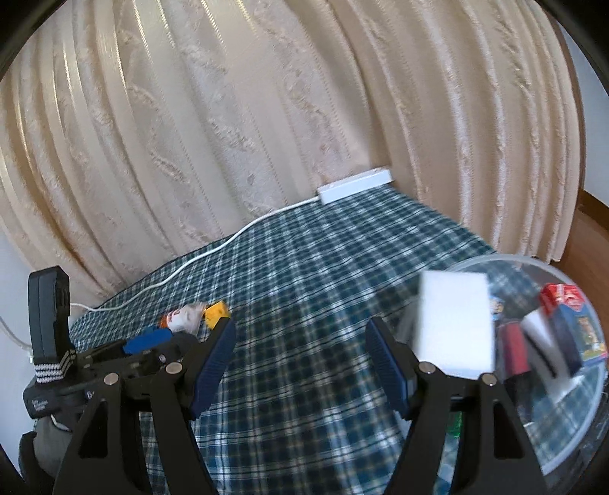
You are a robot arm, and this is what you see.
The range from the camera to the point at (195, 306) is 325 millimeters.
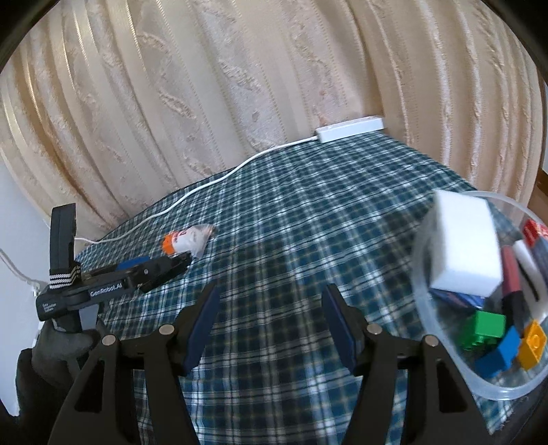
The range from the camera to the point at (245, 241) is 292 millimeters.
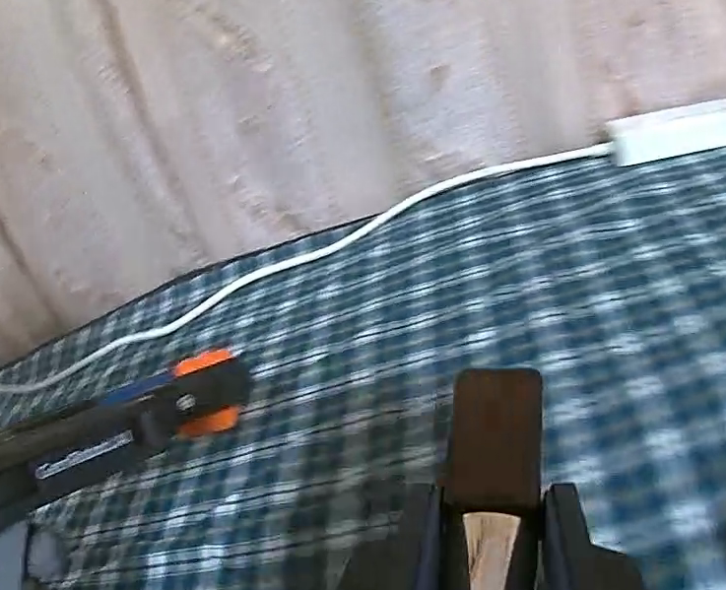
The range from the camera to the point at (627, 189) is 424 millimeters.
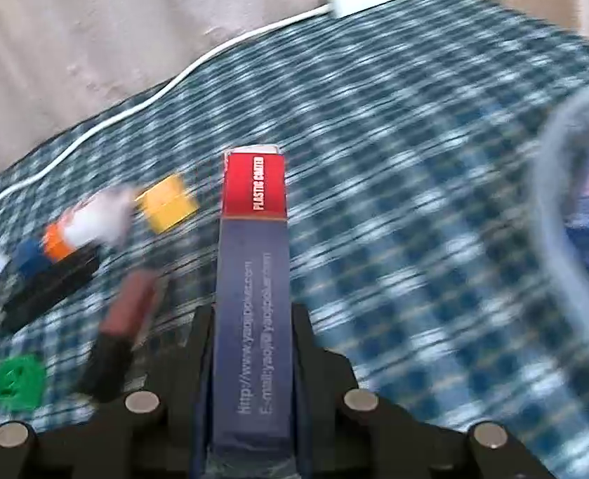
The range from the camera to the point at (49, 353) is 256 millimeters.
